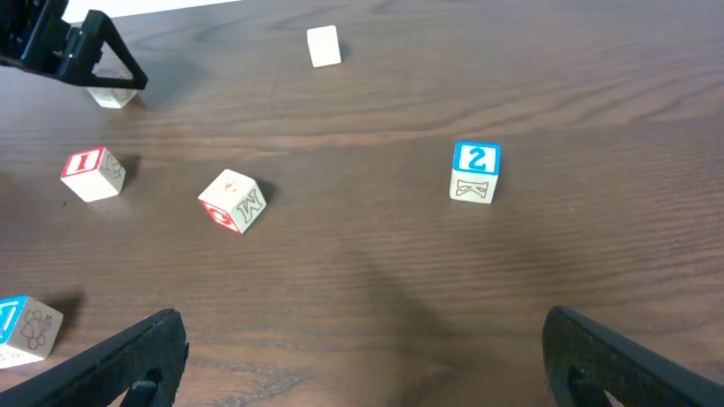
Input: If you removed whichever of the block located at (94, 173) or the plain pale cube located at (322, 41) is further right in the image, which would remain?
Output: the block
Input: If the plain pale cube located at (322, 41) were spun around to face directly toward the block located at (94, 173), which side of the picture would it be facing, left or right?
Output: left
